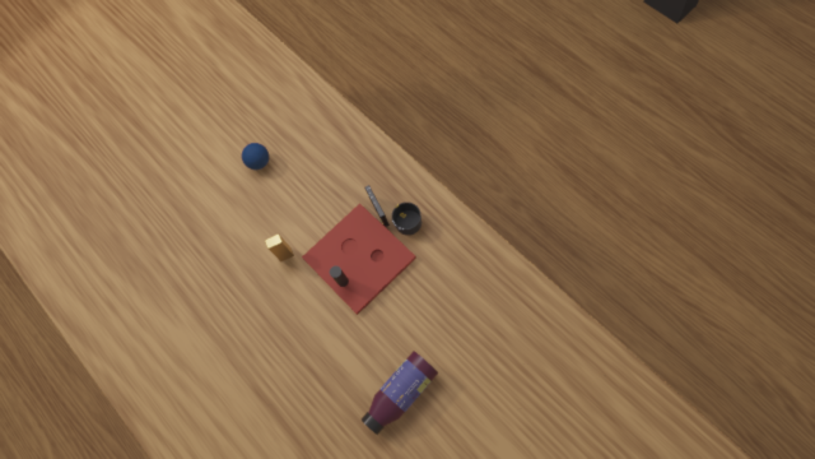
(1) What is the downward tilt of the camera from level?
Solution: around 68°
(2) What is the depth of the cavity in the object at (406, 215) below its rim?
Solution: around 0.024 m
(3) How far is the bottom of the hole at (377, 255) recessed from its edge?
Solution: around 0.008 m
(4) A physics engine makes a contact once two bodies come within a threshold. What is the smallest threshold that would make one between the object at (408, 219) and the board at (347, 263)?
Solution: around 0.010 m
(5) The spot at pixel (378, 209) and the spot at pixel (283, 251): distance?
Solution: around 0.152 m
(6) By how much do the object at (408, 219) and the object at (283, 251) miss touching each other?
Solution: around 0.156 m
